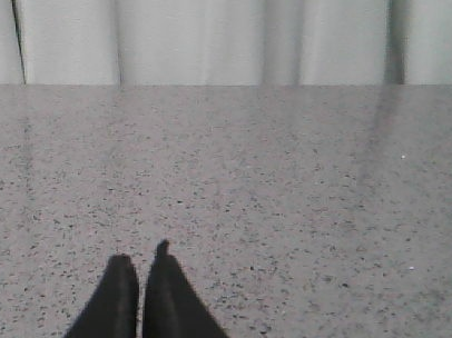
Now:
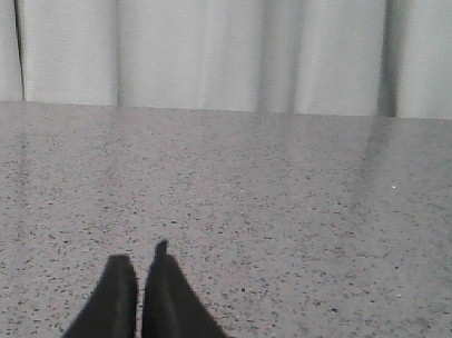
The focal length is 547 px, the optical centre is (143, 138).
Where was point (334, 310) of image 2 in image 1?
[345, 286]
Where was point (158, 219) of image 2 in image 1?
[164, 199]
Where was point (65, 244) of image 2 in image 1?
[70, 228]
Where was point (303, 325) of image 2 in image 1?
[314, 301]
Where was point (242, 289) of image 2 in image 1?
[250, 267]
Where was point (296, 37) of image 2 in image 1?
[300, 7]
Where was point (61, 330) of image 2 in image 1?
[67, 317]
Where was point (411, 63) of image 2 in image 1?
[418, 29]
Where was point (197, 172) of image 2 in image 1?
[202, 150]
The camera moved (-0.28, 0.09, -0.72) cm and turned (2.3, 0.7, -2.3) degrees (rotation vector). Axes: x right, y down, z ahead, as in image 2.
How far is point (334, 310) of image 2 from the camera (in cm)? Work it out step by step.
Match in image 1: (345, 286)
Lens distortion: small
Corrected for the turn = (345, 286) rotated by (-2.3, -0.7, 2.3) degrees = (333, 317)
Shift in y = 317 - 310 = 7 px, too small to triangulate
Depth: about 28.0 cm
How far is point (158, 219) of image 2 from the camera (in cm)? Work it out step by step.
Match in image 1: (164, 199)
Lens distortion: small
Corrected for the turn = (164, 199) rotated by (-2.3, -0.7, 2.3) degrees = (154, 222)
Shift in x = 154 - 158 = -4 px, too small to triangulate
Depth: about 36.7 cm
